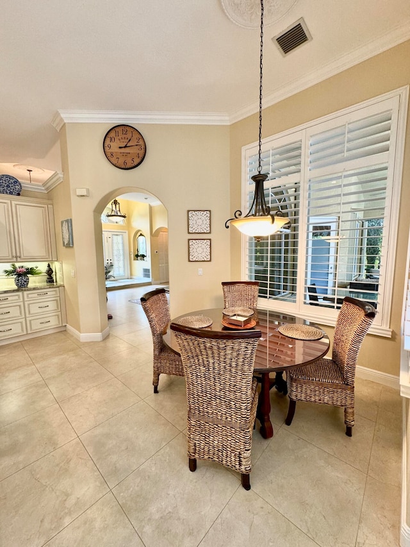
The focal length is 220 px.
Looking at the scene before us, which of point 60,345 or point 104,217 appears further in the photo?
point 104,217

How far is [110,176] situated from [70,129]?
839 millimetres

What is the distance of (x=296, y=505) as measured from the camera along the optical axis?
51.2 inches

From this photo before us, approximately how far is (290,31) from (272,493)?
12.0 feet

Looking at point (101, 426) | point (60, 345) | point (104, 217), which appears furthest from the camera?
point (104, 217)

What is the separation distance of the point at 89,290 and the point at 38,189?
7.89 ft

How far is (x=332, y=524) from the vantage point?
1.21 meters

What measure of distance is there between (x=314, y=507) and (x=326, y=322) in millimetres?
1802

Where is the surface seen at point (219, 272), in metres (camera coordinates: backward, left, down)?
(-3.61, -0.23, -0.01)

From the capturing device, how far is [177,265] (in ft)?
11.6

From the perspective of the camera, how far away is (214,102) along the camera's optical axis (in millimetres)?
3070

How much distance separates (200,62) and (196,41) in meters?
0.24

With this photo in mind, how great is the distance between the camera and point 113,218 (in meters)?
7.54

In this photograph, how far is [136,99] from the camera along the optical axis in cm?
299

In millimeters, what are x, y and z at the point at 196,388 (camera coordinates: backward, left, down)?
(-1354, 52, 690)

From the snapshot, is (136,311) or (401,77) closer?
(401,77)

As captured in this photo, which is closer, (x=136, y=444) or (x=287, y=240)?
(x=136, y=444)

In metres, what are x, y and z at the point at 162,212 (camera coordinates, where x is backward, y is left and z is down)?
(-8.69, 1.65, -2.35)

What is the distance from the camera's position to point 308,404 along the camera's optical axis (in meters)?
2.18

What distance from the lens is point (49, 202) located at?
13.4 ft

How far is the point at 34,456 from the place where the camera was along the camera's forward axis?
5.41 ft

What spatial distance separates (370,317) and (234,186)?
257 cm

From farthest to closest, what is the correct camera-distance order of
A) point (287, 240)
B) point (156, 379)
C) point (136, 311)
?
point (136, 311) → point (287, 240) → point (156, 379)
